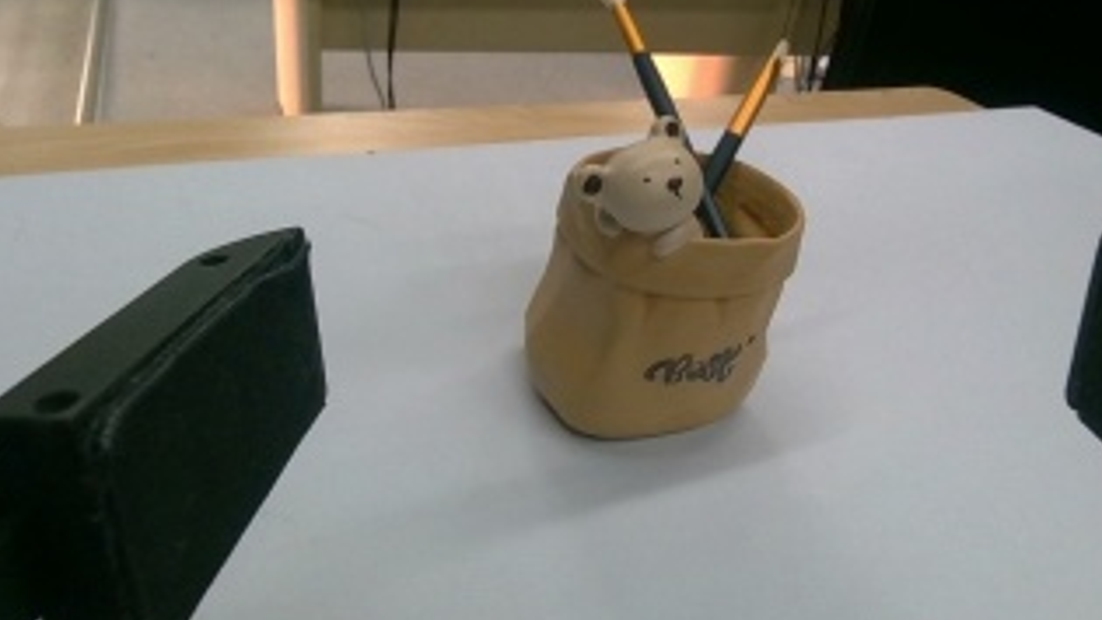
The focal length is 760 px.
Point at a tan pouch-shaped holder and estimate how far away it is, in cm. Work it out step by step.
Location: (645, 324)
Edges: (549, 263), (763, 330)
Span in pixels = sqrt((763 - 549)^2 + (330 - 263)^2) = 224 px
Physical span: about 7.2 cm
Depth = focal length * physical span / span in pixels = 760 * 7.2 / 224 = 24.4 cm
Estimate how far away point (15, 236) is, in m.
0.288
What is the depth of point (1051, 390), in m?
0.313
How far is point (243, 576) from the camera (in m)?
0.188
